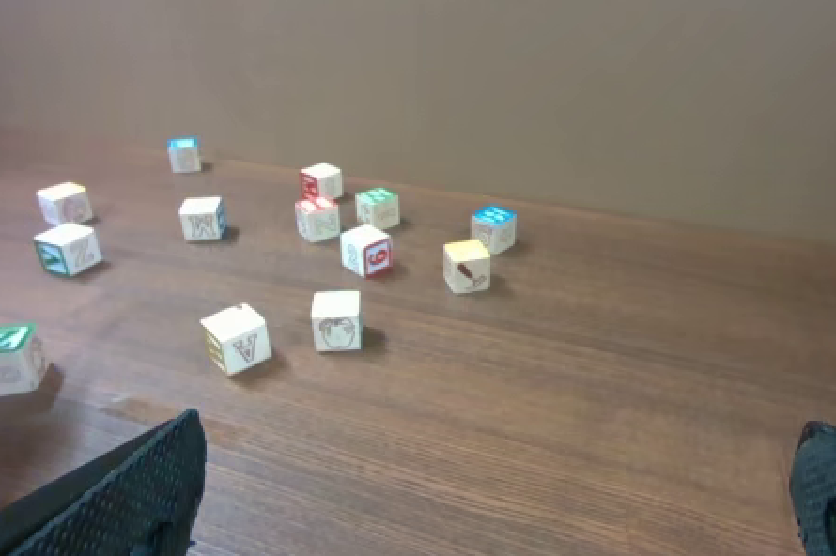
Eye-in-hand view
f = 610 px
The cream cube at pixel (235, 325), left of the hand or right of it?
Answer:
My answer: left.
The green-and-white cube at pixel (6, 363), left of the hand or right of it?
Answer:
My answer: left.
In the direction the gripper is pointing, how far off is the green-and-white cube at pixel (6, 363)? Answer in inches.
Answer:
About 8.4 inches.
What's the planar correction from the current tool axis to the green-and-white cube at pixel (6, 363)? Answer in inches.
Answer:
You'd move 11.4 inches to the left and 5.8 inches down.
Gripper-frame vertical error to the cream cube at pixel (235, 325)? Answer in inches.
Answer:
The up/down move of the end effector in its own frame that lines it up with the cream cube at pixel (235, 325) is 5.7 inches down.
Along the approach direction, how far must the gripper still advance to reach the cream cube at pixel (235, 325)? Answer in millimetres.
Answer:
It's 249 millimetres.
